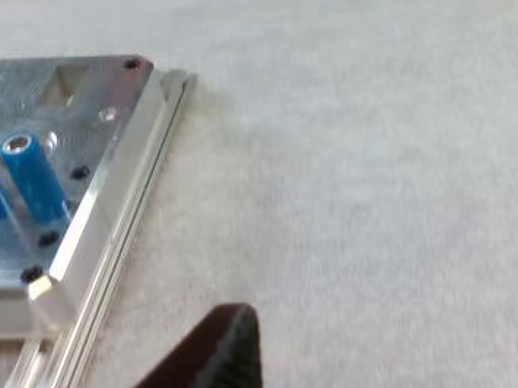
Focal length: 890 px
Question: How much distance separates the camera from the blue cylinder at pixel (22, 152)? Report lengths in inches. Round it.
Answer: 17 inches.

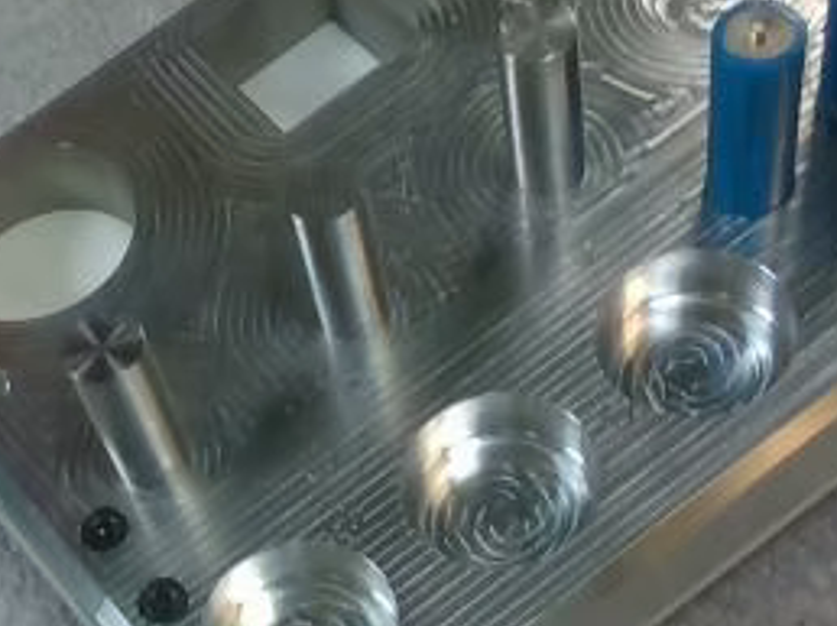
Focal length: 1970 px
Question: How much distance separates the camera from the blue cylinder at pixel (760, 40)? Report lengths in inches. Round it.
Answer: 15 inches.

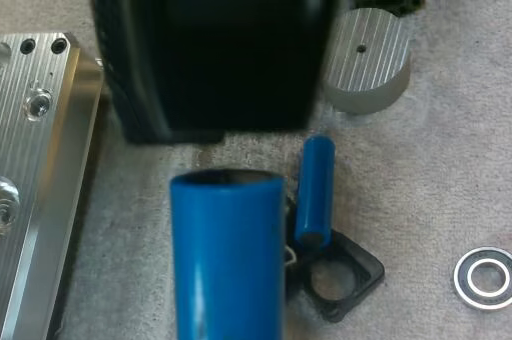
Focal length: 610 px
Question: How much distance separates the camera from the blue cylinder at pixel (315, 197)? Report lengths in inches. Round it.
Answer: 12 inches.

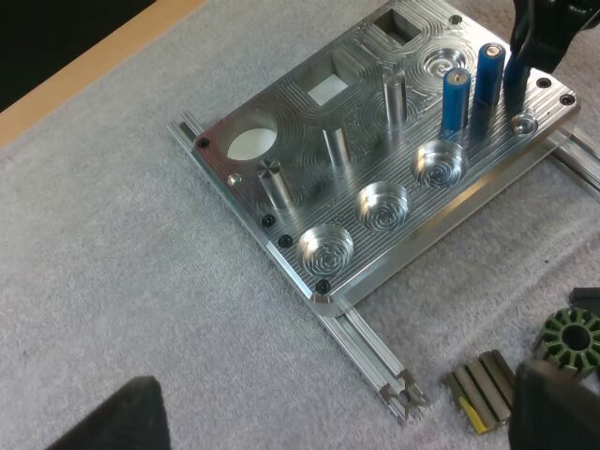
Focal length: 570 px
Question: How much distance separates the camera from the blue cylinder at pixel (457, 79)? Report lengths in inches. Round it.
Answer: 15 inches.

